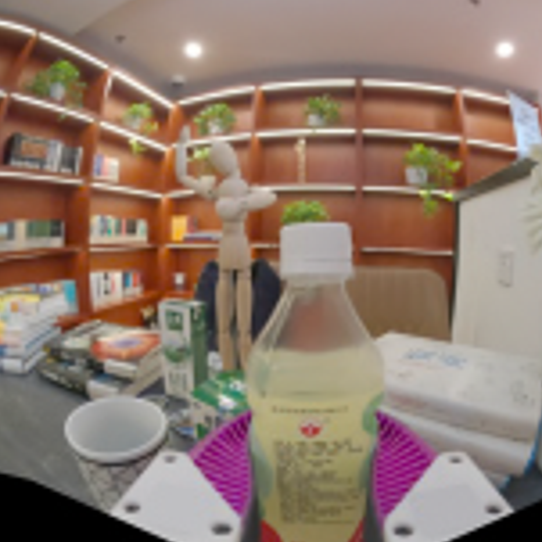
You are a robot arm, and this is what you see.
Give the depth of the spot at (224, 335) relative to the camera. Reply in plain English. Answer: That's 14.5 inches.
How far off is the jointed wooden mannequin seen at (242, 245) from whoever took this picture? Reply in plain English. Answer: Approximately 13.8 inches.
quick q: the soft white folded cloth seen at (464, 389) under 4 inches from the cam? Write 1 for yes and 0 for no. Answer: 0
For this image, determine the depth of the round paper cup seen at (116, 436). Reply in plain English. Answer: About 7.7 inches.
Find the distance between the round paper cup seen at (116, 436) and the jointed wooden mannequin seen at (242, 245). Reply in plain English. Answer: I'd say 9.3 inches.
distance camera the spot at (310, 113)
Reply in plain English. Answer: The spot at (310, 113) sits about 83.4 inches away.
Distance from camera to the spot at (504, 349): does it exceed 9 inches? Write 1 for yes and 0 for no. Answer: 1
